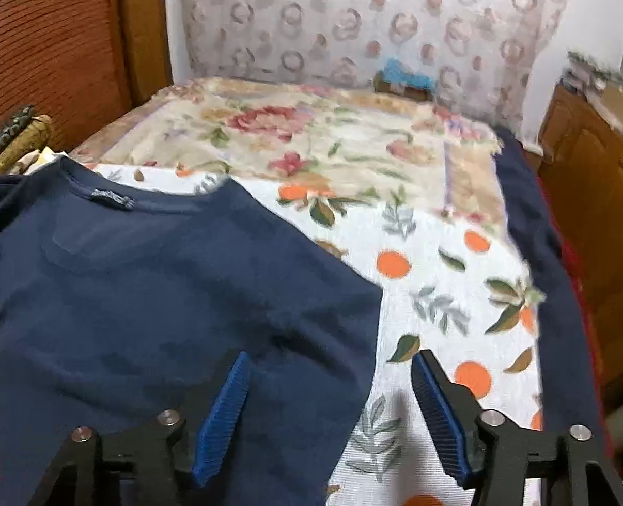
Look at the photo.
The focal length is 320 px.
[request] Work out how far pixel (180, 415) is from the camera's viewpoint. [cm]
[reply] 7 cm
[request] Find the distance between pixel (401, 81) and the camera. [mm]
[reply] 1485 mm
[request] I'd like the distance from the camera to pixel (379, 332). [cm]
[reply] 15 cm
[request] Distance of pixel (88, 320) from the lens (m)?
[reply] 0.15 m
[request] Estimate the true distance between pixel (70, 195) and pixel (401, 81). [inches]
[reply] 65 in
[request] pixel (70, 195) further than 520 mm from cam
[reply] no
